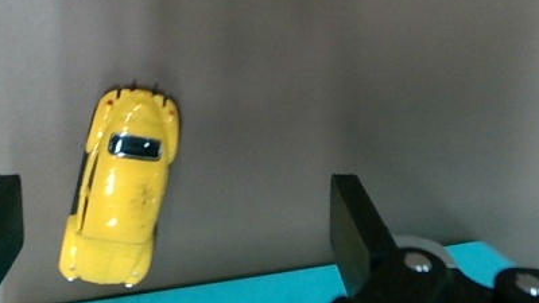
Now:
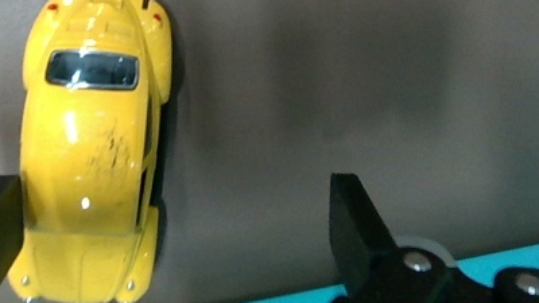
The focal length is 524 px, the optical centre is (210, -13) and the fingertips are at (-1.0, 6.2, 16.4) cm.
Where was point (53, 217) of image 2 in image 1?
[99, 232]
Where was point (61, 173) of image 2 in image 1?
[111, 207]
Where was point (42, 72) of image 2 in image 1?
[105, 145]
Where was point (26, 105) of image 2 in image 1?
[89, 162]
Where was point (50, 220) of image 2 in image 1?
[97, 233]
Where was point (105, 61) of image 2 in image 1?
[142, 141]
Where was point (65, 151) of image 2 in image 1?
[114, 194]
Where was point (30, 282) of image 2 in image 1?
[75, 268]
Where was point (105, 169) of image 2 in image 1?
[138, 206]
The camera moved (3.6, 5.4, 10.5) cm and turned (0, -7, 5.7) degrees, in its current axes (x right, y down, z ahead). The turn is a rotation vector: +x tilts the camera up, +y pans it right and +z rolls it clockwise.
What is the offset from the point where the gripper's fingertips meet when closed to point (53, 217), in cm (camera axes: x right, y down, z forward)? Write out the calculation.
Match in image 1: (99, 232)
Lens distortion: small
Corrected for the turn = (99, 232) rotated by (0, 7, -5.7) degrees = (189, 235)
Shift in x = 189 - 53 = 136 px
Pixels from centre = 189 - 210 = -21 px
Depth = (focal length * move right - pixels from centre * move ahead) / shift = (524 * 3.6 - (-21) * 10.5) / 136 = (1886.4 - (-220.5)) / 136 = 2106.9 / 136 = 15.5 cm
Right of the camera = (x - centre x) * depth / focal length = (53 - 210) * 15.5 / 524 = -4.6 cm
Down from the camera = (y - centre y) * depth / focal length = (217 - (-13)) * 15.5 / 524 = 6.8 cm
From the fingertips = (right, down, depth) - fingertips = (-4.6, 6.8, 15.5) - (-1.0, 6.2, 16.4) = (-3.6, 0.6, -0.9) cm
Is that point where the fingertips would close? maybe
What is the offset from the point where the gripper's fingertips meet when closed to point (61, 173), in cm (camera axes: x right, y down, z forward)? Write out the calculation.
Match in image 1: (111, 207)
Lens distortion: small
Corrected for the turn = (111, 207) rotated by (0, 7, -5.7) degrees = (198, 210)
Shift in x = 198 - 61 = 137 px
Pixels from centre = 198 - 210 = -12 px
Depth = (focal length * move right - pixels from centre * move ahead) / shift = (524 * 3.6 - (-12) * 10.5) / 137 = (1886.4 - (-126)) / 137 = 2012.4 / 137 = 14.7 cm
Right of the camera = (x - centre x) * depth / focal length = (61 - 210) * 14.7 / 524 = -4.2 cm
Down from the camera = (y - centre y) * depth / focal length = (173 - (-13)) * 14.7 / 524 = 5.2 cm
From the fingertips = (right, down, depth) - fingertips = (-4.2, 5.2, 14.7) - (-1.0, 6.2, 16.4) = (-3.2, -1.0, -1.7) cm
Is that point where the fingertips would close? maybe
